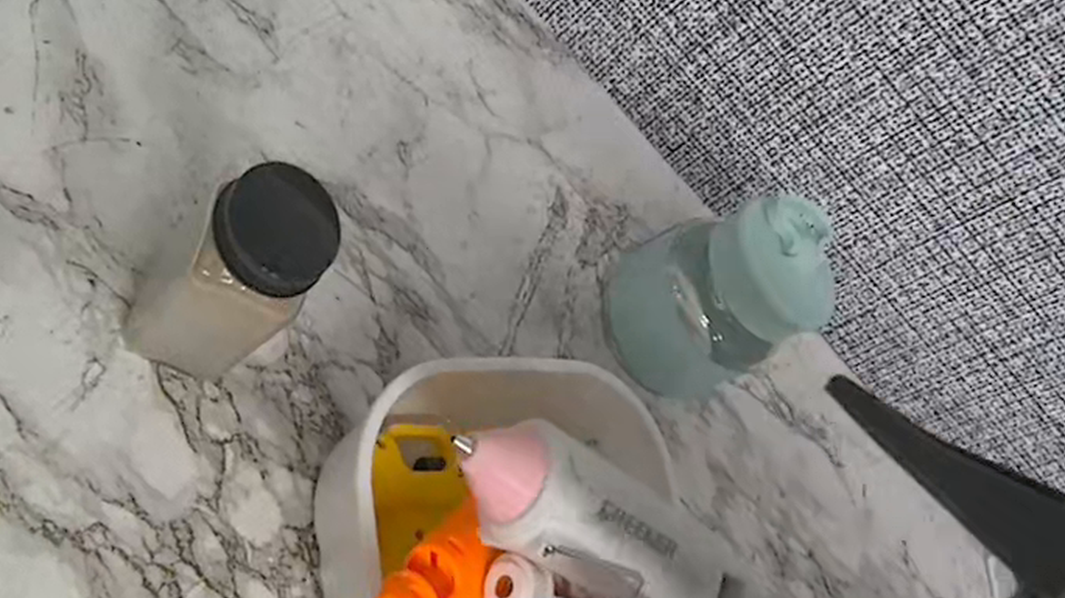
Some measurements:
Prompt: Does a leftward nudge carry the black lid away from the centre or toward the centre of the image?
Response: Away from the centre

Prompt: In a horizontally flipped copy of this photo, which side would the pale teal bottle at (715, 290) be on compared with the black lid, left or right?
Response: Left

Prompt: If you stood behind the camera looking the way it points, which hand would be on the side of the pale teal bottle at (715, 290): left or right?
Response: Right

